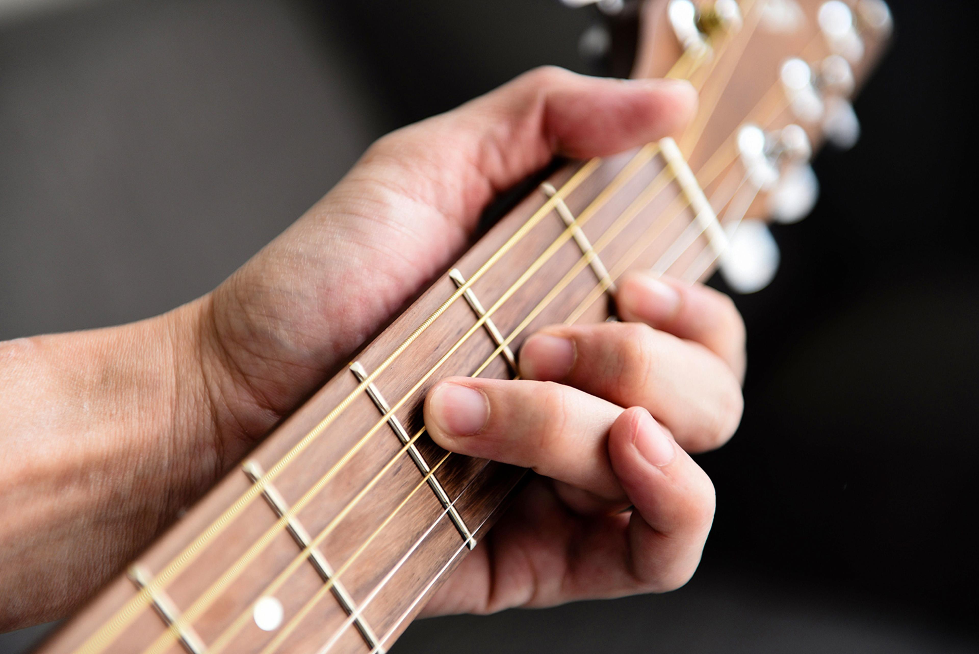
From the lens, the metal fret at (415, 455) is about 156 mm away.
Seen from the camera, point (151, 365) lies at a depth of 195 mm.
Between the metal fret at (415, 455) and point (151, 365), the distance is 78 mm.
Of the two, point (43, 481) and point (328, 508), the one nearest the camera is point (328, 508).
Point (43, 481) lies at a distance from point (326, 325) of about 69 mm.
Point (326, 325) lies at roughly 191 mm from the camera.
